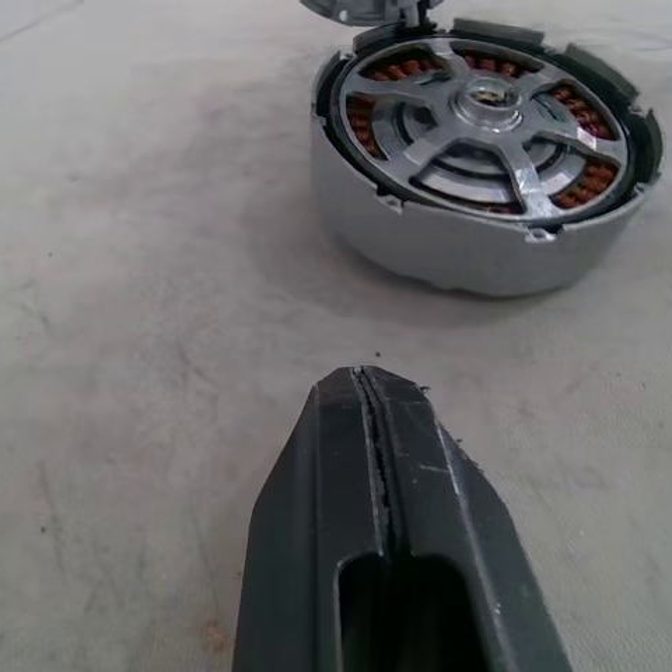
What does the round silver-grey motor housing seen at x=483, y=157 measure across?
Approximately 8.4 cm.
